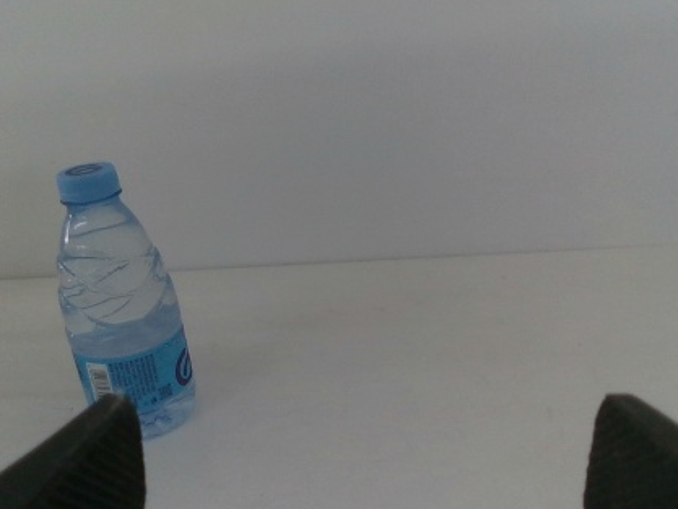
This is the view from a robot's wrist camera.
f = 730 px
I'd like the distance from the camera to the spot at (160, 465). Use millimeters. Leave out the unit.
412
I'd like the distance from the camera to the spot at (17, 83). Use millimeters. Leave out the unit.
613
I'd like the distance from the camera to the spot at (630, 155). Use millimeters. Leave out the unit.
593
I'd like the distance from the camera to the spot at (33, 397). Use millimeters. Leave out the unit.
489
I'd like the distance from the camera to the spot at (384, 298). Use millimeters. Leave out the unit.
580
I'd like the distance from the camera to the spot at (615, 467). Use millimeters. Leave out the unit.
108
